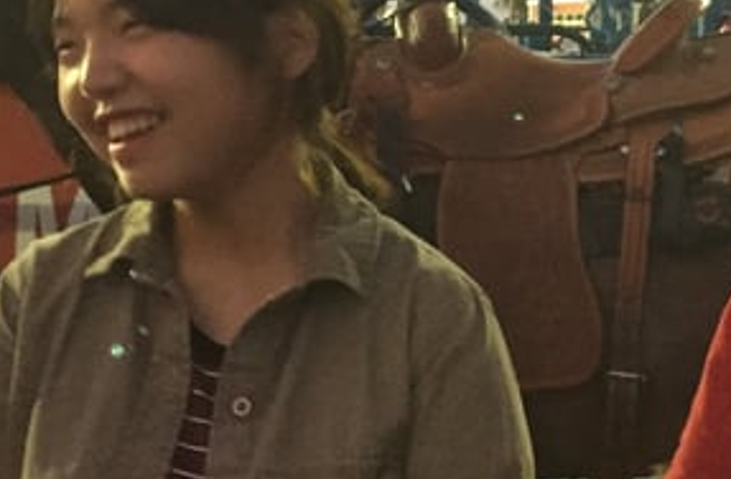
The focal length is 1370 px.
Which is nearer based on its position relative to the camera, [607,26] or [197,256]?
[197,256]

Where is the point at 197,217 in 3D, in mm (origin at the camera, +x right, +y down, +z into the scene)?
(-150, -20, 1258)

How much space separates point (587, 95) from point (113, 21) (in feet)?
5.04

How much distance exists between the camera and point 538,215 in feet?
8.33

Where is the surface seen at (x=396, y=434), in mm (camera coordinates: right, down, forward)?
(26, 161, 1153)

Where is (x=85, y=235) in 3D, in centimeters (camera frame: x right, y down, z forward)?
(-26, 0, 131)

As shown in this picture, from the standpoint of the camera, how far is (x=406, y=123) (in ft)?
8.43

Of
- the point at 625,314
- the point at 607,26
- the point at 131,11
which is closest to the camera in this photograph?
the point at 131,11

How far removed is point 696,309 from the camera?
2572 millimetres

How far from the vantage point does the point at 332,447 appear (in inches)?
45.3

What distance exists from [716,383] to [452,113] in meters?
1.44

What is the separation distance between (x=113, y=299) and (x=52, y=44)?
0.89ft

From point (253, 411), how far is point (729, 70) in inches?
65.1

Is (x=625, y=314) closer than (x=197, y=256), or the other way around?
(x=197, y=256)

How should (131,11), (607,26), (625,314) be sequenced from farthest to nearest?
(607,26), (625,314), (131,11)

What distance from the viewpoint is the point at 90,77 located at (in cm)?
119

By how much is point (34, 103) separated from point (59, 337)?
5.23 feet

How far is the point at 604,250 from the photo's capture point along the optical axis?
258 centimetres

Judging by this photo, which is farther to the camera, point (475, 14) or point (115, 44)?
point (475, 14)

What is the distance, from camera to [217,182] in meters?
1.22

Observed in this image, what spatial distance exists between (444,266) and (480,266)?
1.31 meters

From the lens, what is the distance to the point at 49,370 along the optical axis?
4.03 ft

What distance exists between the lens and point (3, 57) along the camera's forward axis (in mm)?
2722
